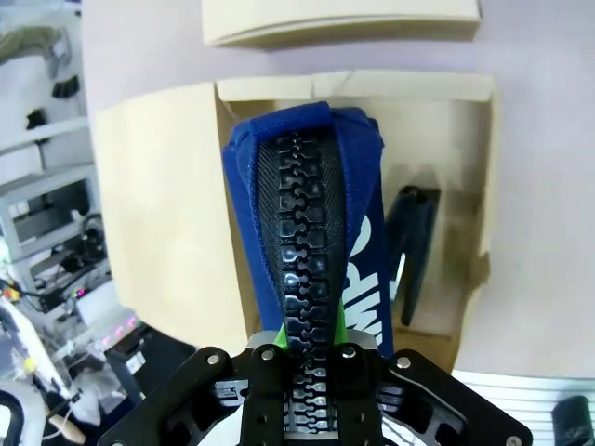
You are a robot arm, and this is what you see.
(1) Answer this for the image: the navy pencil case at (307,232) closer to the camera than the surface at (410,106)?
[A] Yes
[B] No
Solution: [A]
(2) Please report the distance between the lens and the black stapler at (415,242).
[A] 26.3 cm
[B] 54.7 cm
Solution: [A]
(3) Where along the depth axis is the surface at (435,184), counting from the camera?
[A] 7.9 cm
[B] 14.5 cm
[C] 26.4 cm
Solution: [C]
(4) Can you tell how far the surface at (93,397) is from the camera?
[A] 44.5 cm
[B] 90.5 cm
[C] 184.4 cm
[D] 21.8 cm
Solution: [C]
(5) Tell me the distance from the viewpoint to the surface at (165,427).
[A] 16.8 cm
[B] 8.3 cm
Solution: [B]
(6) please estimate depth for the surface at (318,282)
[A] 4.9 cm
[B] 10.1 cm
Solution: [B]
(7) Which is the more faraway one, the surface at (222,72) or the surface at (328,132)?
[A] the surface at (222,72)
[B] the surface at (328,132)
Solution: [A]
